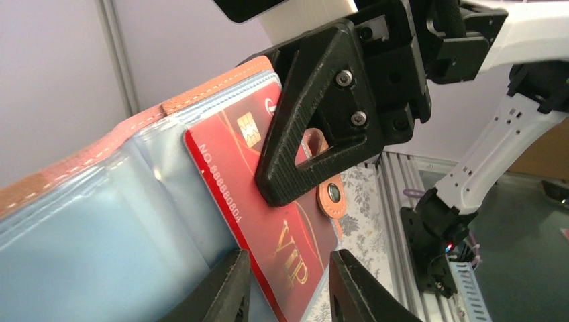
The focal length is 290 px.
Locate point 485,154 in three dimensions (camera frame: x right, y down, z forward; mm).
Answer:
(302, -8, 435)

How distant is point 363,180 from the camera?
29.09 inches

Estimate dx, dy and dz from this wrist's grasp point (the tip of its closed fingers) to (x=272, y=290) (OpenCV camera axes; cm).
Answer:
(-0.6, 1.0, 0.4)

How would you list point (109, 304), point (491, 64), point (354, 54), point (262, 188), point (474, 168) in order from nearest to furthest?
point (109, 304) → point (262, 188) → point (354, 54) → point (491, 64) → point (474, 168)

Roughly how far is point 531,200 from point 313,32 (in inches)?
34.63

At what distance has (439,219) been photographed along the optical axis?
0.497m

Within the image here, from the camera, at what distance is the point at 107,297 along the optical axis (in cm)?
6.0

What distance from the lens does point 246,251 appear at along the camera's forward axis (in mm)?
90

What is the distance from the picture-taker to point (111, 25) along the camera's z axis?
67.7 centimetres

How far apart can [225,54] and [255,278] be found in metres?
0.702

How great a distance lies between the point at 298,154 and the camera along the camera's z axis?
0.123 meters

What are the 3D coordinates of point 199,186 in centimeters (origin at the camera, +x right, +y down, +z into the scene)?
(-2.5, 0.8, 8.3)

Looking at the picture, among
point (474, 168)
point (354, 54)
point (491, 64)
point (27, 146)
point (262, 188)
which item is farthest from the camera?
point (27, 146)

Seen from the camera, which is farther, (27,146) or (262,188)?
(27,146)

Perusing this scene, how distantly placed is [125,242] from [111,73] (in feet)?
2.677

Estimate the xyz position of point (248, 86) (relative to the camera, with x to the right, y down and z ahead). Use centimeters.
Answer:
(-1.3, -2.7, 10.5)

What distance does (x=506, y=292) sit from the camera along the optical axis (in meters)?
0.538

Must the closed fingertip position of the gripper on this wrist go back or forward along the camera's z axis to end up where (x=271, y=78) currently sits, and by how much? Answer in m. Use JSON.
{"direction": "forward", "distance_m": 0.021}

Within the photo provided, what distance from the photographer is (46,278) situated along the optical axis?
5.3 centimetres

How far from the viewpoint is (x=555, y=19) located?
26.1cm

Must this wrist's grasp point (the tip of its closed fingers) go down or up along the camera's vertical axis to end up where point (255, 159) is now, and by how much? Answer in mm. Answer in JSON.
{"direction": "up", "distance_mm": 35}

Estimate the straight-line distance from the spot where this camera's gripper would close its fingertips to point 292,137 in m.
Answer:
0.044

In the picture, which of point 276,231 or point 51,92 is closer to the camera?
point 276,231

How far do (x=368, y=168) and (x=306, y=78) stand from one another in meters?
0.719

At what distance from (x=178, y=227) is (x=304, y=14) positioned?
129 mm

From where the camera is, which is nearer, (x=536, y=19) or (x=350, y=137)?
(x=350, y=137)

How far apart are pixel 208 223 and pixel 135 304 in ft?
0.086
